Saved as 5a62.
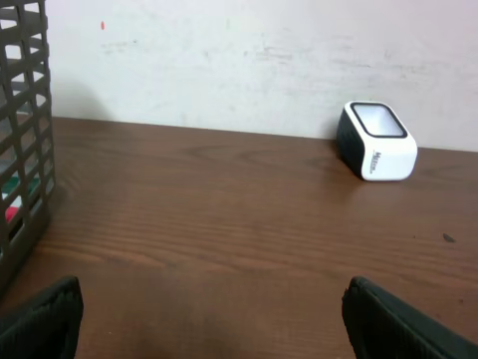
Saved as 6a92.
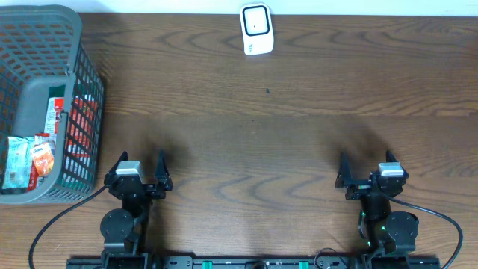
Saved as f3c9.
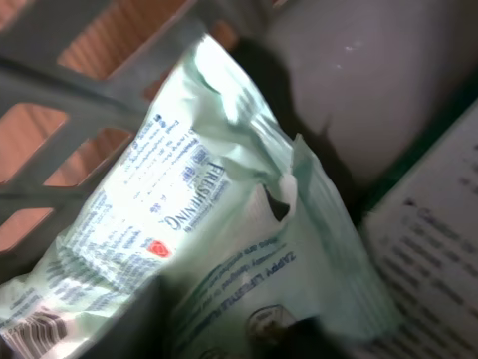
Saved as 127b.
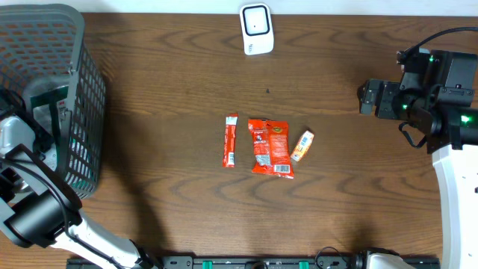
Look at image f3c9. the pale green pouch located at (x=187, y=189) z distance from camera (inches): 3.4
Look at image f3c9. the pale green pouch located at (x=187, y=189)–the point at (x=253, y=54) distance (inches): 1.9
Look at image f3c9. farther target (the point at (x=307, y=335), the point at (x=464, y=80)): point at (x=464, y=80)
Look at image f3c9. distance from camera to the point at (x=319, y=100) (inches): 3.8
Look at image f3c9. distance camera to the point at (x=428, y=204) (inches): 3.4
